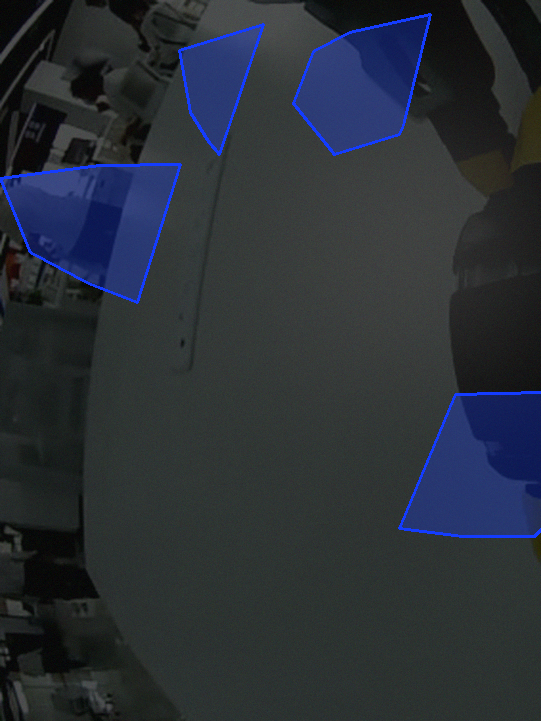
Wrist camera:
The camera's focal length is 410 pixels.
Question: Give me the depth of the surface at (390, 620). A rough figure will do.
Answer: The camera is 7 inches from the surface at (390, 620).

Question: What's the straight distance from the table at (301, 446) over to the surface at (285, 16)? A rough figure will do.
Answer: Around 22 inches.

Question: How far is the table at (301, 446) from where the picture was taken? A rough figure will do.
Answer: It's 10 inches away.

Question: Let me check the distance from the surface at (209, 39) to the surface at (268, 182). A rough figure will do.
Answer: I'd say 31 inches.

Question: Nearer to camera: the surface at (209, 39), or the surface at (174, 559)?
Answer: That's the surface at (174, 559).

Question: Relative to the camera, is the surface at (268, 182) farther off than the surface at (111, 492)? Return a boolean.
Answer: false

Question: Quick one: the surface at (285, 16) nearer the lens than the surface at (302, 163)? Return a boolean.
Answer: false

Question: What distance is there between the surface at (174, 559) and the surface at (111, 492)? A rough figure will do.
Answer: That's roughly 11 inches.

